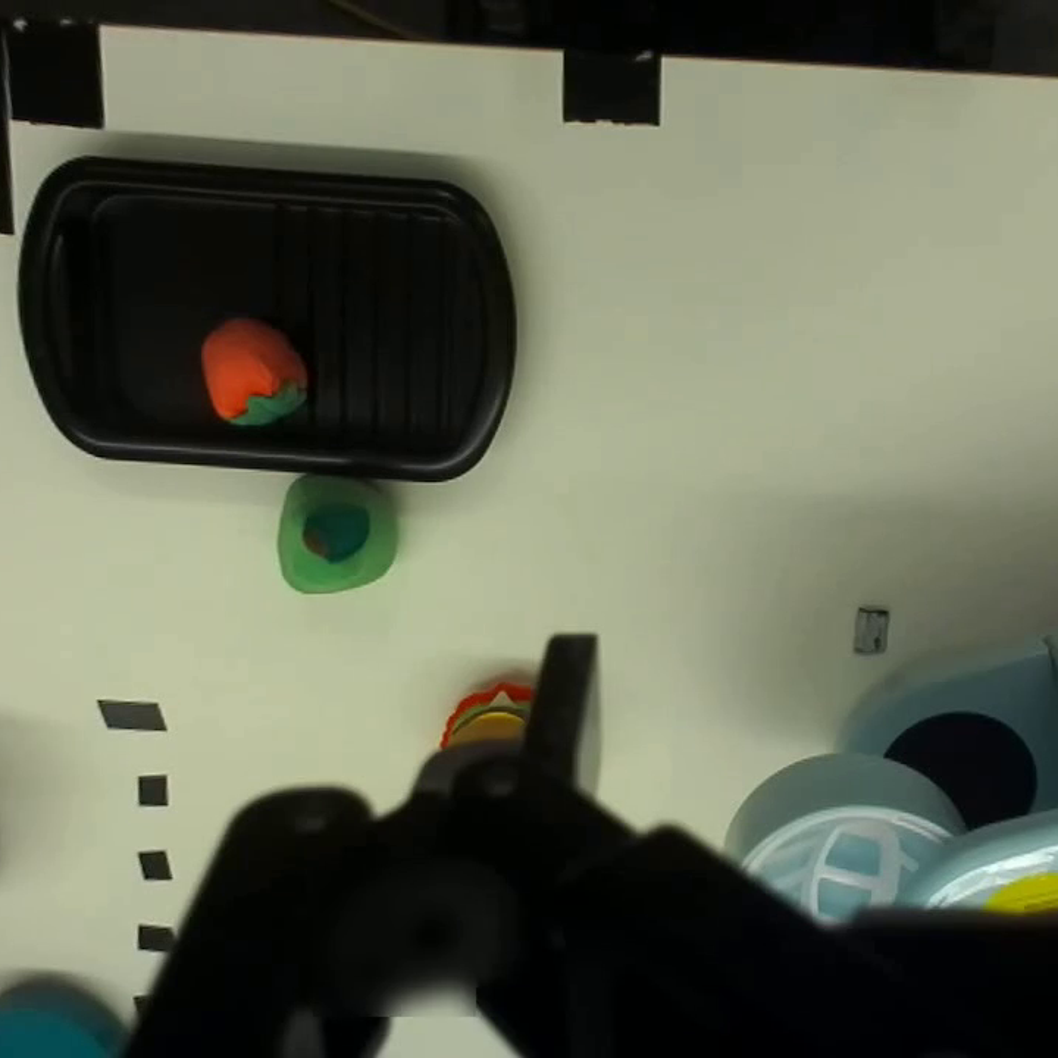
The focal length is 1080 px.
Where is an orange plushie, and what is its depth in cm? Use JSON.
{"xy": [250, 362], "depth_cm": 54.1}
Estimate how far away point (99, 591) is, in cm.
62.6
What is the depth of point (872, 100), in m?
0.54
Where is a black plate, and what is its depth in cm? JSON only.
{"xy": [354, 259], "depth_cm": 56.6}
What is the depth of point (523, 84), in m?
0.55
